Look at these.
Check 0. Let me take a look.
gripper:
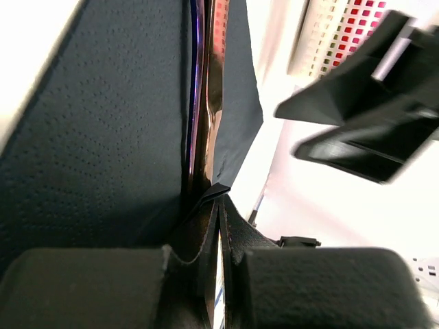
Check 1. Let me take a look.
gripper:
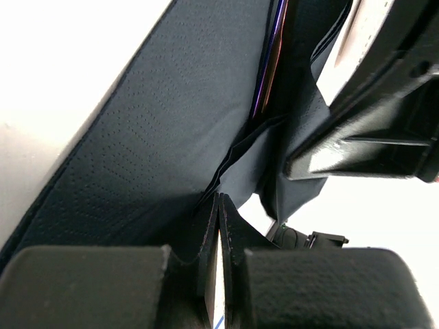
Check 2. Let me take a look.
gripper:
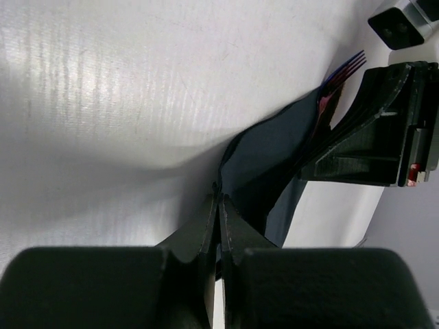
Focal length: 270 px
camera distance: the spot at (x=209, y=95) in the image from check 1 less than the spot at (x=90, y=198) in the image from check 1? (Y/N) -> N
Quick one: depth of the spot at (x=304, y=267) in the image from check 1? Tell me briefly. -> Estimated at 33 millimeters.
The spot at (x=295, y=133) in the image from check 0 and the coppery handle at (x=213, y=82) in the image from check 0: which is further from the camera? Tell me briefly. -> the spot at (x=295, y=133) in the image from check 0
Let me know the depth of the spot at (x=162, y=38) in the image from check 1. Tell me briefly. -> Approximately 75 millimeters.
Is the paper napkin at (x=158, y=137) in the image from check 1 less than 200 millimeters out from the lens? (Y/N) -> Y
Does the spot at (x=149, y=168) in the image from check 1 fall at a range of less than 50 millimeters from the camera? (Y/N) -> N
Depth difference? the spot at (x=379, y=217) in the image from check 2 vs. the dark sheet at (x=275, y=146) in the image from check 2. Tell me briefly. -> 550 millimeters behind.
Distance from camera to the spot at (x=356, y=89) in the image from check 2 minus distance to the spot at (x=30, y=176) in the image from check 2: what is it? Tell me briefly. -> 193 millimeters more distance.
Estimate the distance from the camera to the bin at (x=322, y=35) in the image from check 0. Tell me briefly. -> Approximately 352 millimeters.
